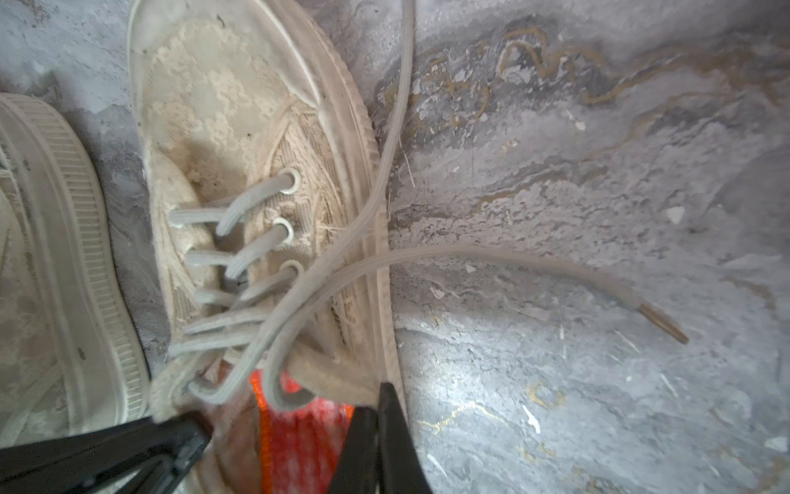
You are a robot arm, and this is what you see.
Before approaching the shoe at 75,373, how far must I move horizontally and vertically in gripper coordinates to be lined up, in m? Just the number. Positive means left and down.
(+0.205, +0.068)

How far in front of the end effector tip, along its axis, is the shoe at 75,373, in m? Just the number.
0.065

